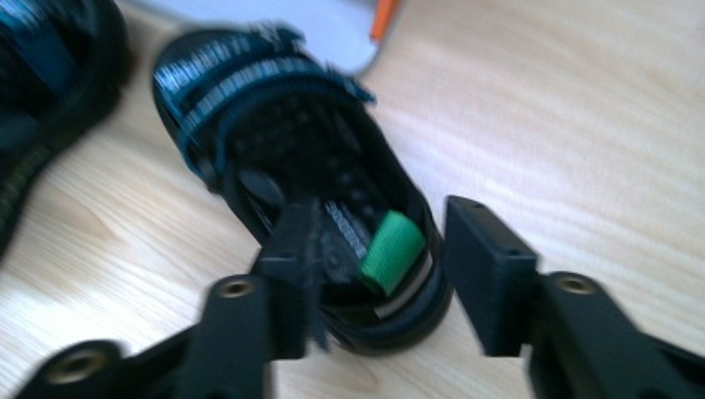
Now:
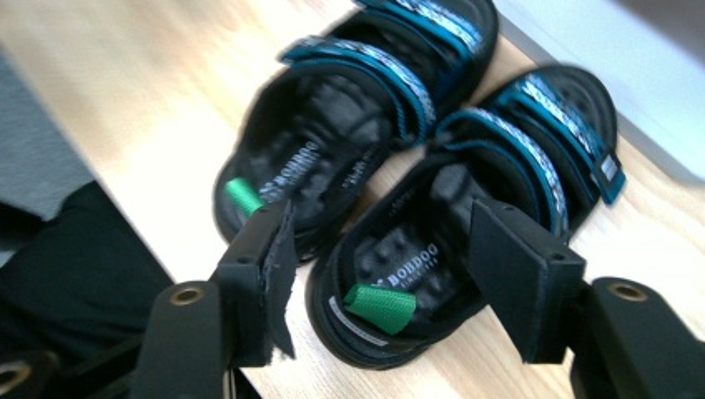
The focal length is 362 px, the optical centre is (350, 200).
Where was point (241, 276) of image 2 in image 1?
on the gripper
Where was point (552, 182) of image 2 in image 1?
moved
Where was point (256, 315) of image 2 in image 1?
on the gripper
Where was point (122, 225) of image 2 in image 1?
out of view
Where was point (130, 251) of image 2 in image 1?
out of view
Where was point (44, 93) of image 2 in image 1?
out of view
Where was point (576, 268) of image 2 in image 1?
on the gripper
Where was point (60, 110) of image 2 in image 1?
out of view
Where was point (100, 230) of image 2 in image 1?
out of view
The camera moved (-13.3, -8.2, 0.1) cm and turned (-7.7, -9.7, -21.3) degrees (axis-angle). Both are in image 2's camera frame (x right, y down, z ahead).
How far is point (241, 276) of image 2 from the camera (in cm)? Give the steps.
Match in image 1: it moves with the camera, so can't triangulate
Estimated depth ≈ 6.8 cm
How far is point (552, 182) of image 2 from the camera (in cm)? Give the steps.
Match in image 1: it moved, so can't triangulate
Estimated depth ≈ 15.1 cm
